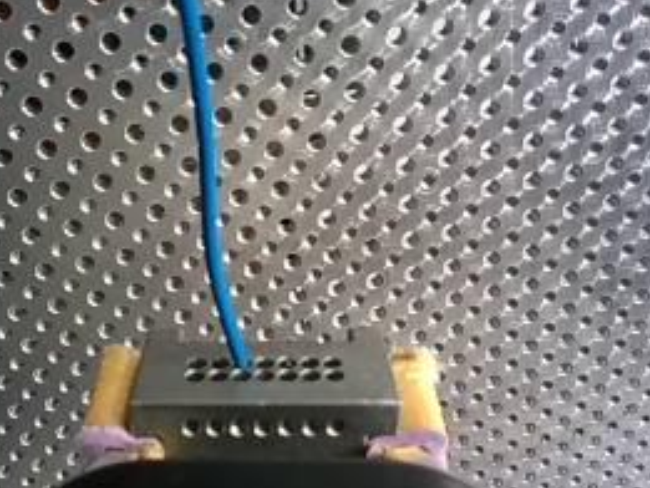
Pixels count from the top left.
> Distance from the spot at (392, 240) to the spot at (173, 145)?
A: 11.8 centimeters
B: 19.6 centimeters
A
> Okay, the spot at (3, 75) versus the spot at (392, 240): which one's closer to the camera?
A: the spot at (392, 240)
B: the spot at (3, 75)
B
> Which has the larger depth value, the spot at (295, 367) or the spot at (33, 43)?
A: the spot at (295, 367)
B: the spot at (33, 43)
B
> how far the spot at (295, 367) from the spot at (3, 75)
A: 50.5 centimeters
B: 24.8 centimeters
B
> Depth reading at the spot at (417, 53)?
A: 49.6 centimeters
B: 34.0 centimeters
B
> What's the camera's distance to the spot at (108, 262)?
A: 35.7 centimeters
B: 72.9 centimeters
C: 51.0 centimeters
A
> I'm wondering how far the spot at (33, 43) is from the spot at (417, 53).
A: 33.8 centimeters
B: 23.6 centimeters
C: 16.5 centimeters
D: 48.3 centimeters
C
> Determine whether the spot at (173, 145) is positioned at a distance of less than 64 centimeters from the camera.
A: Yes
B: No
A
